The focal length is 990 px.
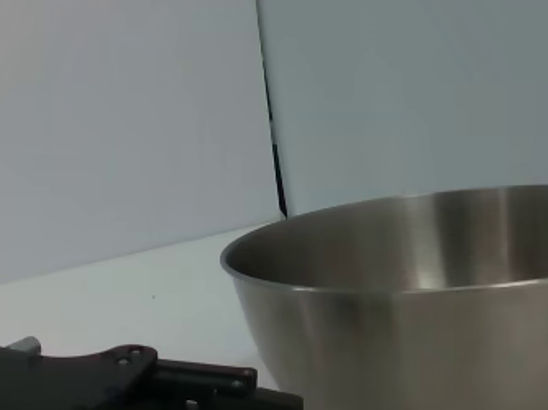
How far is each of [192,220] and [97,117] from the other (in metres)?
0.14

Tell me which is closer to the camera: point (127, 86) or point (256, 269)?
point (256, 269)

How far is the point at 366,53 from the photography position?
0.92 meters

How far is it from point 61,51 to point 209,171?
0.19 metres

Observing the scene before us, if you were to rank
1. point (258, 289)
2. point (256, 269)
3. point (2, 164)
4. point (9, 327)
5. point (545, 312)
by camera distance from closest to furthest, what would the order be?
point (545, 312)
point (258, 289)
point (256, 269)
point (9, 327)
point (2, 164)

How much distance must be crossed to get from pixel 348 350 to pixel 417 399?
0.03m

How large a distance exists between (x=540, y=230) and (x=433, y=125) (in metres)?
0.35

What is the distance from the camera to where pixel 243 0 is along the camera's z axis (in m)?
1.01

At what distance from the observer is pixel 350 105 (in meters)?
0.95

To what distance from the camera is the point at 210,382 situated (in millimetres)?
366

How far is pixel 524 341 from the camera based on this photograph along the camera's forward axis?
1.211 feet

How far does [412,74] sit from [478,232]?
0.35 m

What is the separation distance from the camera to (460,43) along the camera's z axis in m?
0.82

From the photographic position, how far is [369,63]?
915 millimetres

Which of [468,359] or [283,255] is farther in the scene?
[283,255]

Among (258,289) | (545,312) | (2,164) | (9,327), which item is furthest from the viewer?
(2,164)

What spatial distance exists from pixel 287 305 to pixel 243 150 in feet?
2.03

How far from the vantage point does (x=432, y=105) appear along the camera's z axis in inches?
33.97

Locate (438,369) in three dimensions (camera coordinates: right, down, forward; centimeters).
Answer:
(6.3, 6.3, 37.9)

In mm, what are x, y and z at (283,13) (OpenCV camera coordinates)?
(9, -194, 1002)

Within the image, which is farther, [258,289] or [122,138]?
[122,138]

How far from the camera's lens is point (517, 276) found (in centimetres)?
53.6

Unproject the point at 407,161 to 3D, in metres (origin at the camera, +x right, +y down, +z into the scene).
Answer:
(0.122, -0.040, 0.901)
